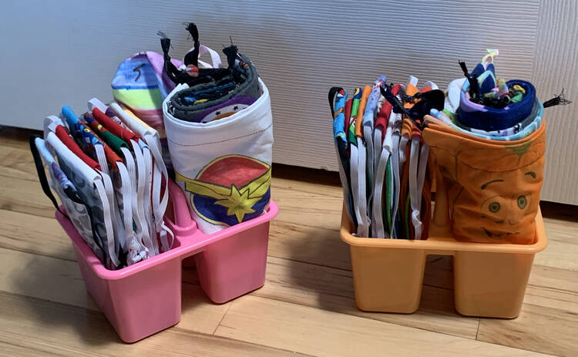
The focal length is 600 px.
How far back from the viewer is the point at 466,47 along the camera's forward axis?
1110 millimetres

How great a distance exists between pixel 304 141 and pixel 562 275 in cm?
58

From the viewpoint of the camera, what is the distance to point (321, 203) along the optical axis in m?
1.33

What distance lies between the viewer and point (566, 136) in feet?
3.74

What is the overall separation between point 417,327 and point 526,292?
224 mm

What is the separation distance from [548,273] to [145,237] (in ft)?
2.41

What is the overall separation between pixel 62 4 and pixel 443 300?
1010 mm

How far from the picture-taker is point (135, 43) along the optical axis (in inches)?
51.2

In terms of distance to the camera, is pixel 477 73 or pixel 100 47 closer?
pixel 477 73

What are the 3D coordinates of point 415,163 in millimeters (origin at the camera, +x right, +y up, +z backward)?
(193, 22, -919)

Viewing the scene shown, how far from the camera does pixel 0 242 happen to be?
122cm

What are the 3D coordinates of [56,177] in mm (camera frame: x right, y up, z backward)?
(-348, 1, -897)

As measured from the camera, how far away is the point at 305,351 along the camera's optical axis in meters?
0.97

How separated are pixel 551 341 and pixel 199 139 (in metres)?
0.65

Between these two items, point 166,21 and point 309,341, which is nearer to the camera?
point 309,341

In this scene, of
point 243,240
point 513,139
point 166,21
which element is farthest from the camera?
point 166,21

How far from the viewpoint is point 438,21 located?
1.10 metres

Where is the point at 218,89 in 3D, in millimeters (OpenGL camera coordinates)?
(-112, 140, -950)

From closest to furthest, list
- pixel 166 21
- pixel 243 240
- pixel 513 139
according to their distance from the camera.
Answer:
pixel 513 139 → pixel 243 240 → pixel 166 21

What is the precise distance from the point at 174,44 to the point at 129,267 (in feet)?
1.82

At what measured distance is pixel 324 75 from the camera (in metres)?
1.22

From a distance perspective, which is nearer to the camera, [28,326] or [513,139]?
[513,139]

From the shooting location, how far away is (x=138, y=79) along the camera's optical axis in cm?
101
